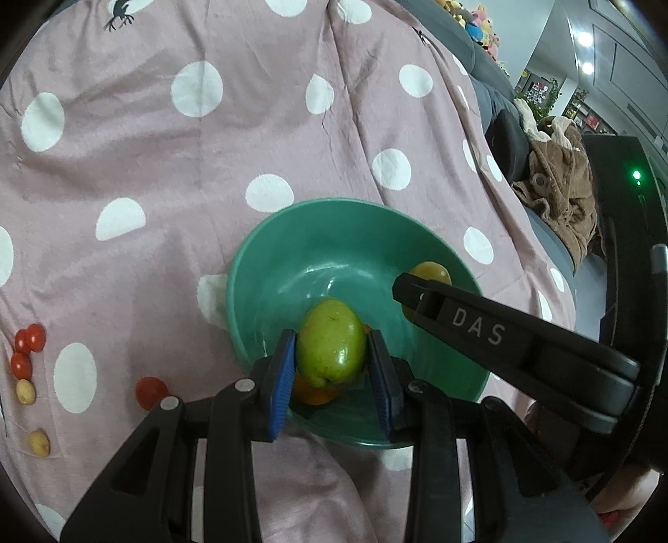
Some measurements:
The point at <161, 392> nearer to the lens than the point at <491, 222>? Reply YES or NO.
=> YES.
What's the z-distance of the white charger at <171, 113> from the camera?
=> I'd need a view that shows the white charger, and this one doesn't.
Give me the depth of the point at <235, 267>.
=> 150 mm.
Camera distance of the green bowl at <267, 267>?
=> 204 mm.
Where in the image do you see a green fruit, and how far from the camera (in millimeters)?
=> <331, 345>, 100 mm
